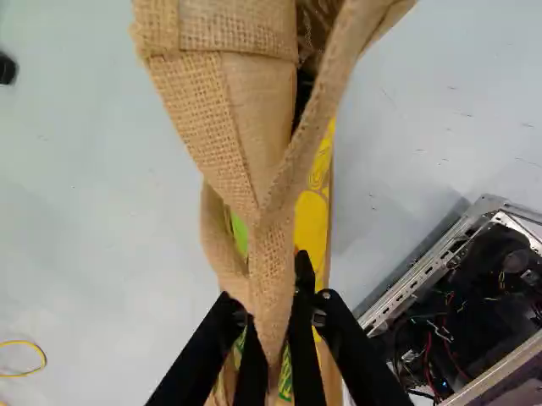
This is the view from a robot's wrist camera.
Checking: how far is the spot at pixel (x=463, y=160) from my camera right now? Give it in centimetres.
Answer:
47.6cm
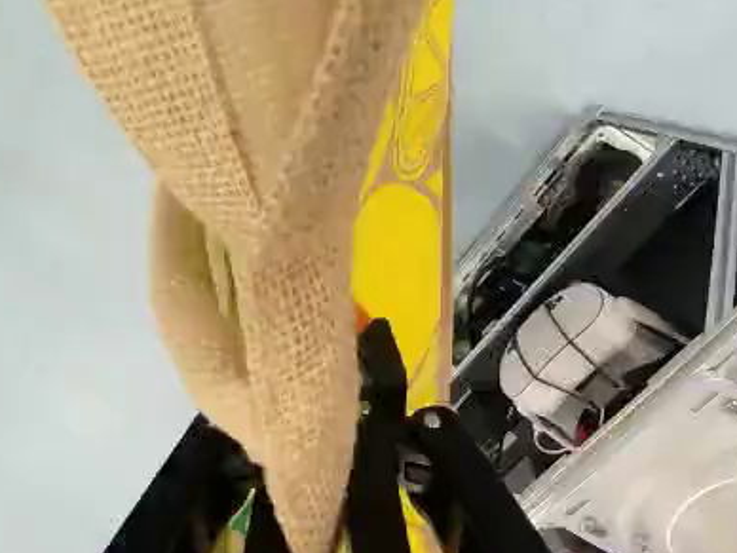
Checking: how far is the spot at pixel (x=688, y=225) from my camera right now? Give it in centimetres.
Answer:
55.6cm
